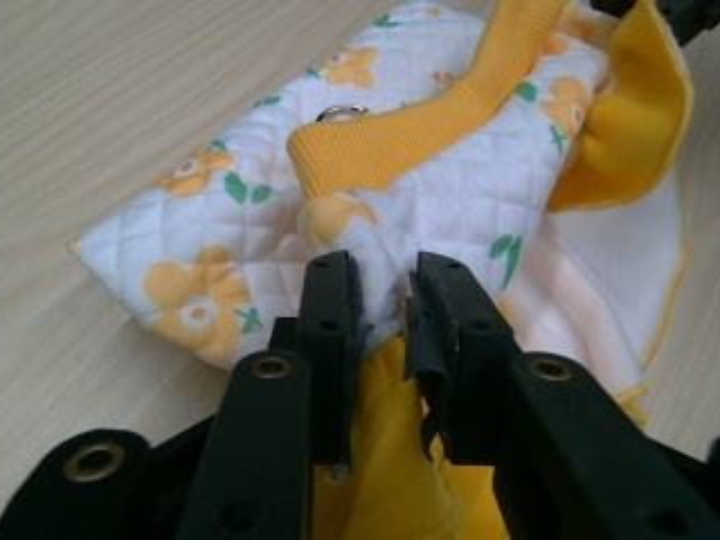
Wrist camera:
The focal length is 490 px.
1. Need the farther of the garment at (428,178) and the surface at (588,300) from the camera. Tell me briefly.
The surface at (588,300), by depth.
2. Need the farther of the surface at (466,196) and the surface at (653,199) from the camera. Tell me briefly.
The surface at (653,199), by depth.
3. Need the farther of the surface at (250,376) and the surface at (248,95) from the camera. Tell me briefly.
The surface at (248,95), by depth.
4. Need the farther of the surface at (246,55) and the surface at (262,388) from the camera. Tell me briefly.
The surface at (246,55), by depth.
